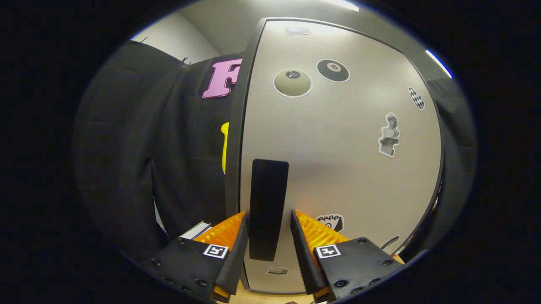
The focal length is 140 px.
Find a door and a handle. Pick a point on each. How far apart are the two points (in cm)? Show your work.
Door: pixel (338, 169), depth ≈ 13.9 cm
Handle: pixel (268, 209), depth ≈ 14.4 cm
Gap in the image plane ≈ 9.2 cm
Depth gap = 14.4 - 13.9 = 0.5 cm
Total distance = sqrt(gap in the image plane^2 + depth gap^2) = sqrt(9.2^2 + 0.5^2) = 9.2 cm
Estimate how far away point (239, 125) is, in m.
0.145
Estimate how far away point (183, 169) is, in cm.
57.8
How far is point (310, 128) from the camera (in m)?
0.139
